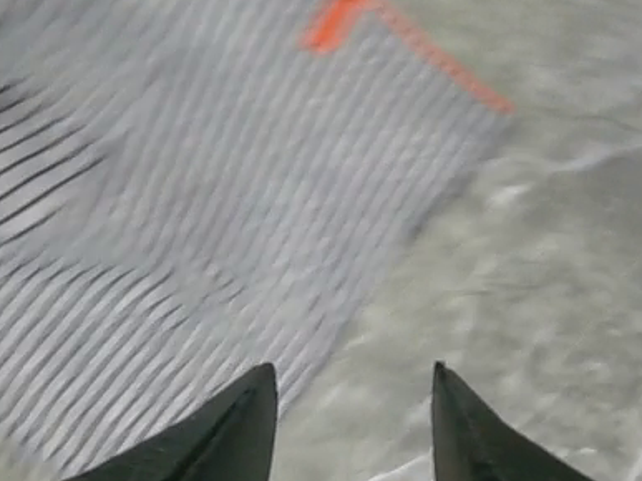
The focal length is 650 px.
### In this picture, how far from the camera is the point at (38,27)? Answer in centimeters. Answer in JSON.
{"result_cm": 25.2}

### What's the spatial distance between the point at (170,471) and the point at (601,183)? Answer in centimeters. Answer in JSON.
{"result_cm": 26.6}

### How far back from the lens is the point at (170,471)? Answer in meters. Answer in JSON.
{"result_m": 0.085}

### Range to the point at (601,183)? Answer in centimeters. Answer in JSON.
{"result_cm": 29.7}

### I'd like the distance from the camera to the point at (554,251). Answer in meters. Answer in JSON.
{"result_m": 0.296}

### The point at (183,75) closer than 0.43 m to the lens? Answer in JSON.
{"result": true}

